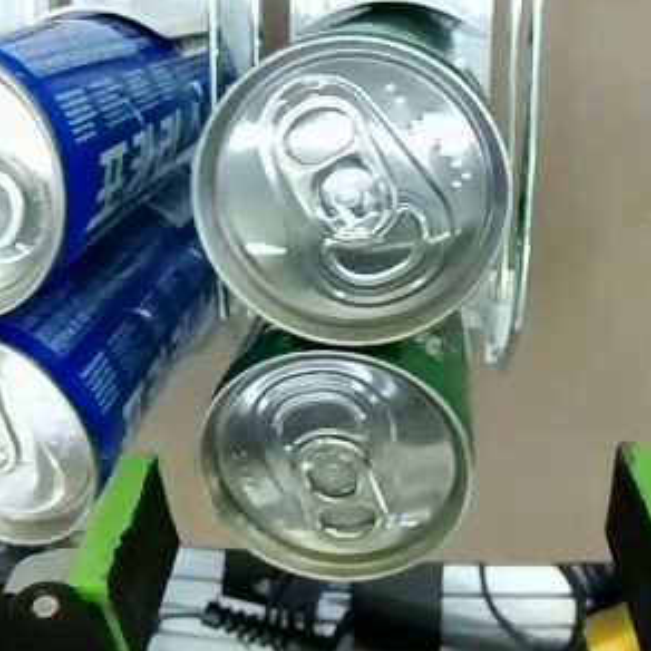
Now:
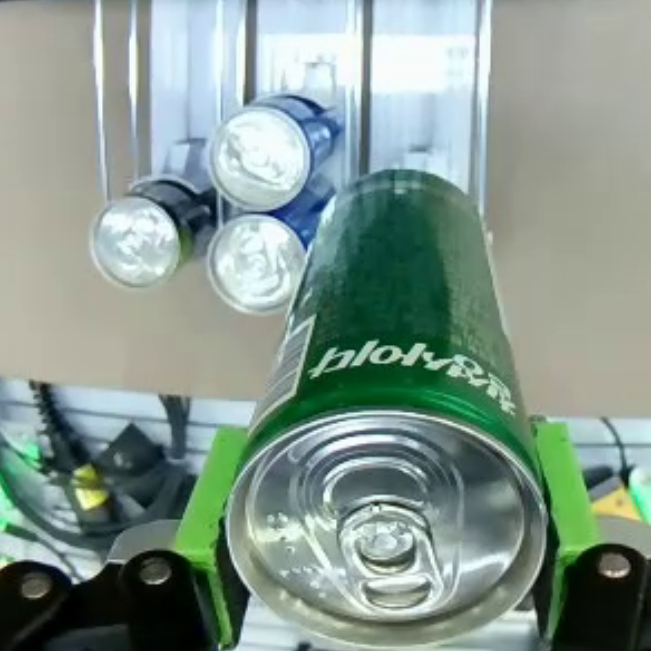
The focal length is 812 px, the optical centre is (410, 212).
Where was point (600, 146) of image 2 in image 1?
out of view
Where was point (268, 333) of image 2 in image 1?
hidden
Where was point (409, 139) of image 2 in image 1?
hidden
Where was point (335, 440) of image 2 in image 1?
moved
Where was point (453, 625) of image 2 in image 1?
moved
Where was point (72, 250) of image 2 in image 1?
out of view
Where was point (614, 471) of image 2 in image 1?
out of view
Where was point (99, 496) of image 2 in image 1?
out of view
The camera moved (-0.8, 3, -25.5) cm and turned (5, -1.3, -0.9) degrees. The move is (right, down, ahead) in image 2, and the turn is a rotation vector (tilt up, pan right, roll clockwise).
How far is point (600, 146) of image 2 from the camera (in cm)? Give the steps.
In image 1: out of view, so can't triangulate
Depth by eye ~ 51.7 cm
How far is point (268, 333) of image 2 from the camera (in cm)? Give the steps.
In image 1: hidden, so can't triangulate
Depth by eye ~ 55.6 cm
